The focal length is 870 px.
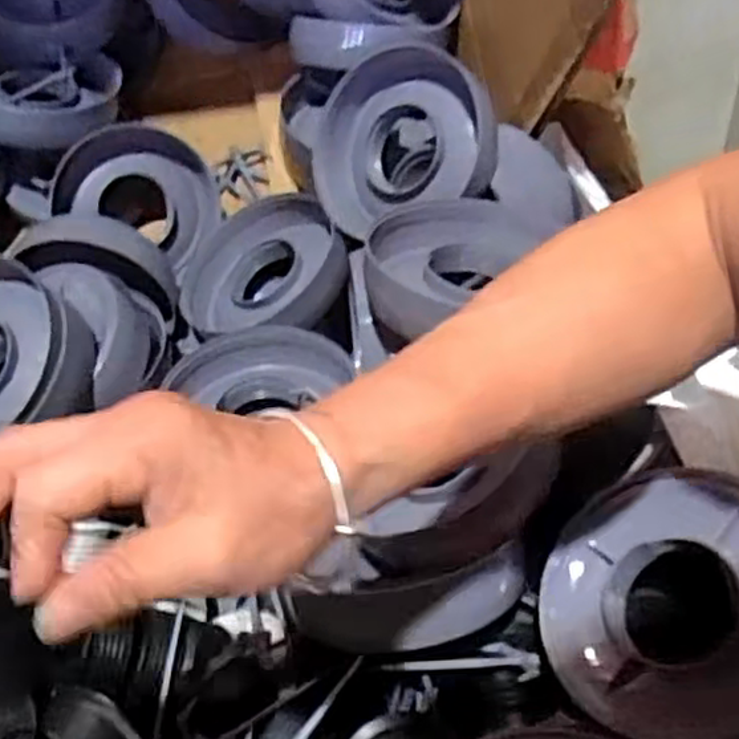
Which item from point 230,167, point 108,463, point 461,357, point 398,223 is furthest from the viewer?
point 230,167

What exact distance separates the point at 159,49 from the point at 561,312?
66.4 centimetres

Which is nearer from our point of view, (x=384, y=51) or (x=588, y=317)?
(x=588, y=317)

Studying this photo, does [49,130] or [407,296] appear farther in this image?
[49,130]

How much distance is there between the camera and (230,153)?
863 mm

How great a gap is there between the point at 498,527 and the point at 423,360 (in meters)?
0.24

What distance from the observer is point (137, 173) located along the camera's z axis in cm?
78.2

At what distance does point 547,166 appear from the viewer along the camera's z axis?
742 mm

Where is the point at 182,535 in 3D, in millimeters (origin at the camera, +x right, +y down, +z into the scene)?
(-58, 51, 263)

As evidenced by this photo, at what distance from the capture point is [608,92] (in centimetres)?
73.7

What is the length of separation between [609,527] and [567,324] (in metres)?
0.22

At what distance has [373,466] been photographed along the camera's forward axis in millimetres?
298

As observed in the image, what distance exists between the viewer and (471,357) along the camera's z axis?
0.33 m

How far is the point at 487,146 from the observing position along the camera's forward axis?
690mm

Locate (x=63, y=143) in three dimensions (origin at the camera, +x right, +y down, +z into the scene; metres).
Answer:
(-0.272, -0.201, 0.750)

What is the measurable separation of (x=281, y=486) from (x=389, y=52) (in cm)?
52.5

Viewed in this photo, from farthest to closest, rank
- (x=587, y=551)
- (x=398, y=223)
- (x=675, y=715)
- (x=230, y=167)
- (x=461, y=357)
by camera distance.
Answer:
(x=230, y=167), (x=398, y=223), (x=587, y=551), (x=675, y=715), (x=461, y=357)

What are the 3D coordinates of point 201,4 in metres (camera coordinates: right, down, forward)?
(-0.167, -0.361, 0.845)

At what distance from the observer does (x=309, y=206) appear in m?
0.80

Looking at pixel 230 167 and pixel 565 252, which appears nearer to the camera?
pixel 565 252

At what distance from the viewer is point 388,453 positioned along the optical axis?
0.30m

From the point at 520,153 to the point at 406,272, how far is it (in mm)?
181

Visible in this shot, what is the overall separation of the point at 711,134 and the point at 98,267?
64.2 centimetres
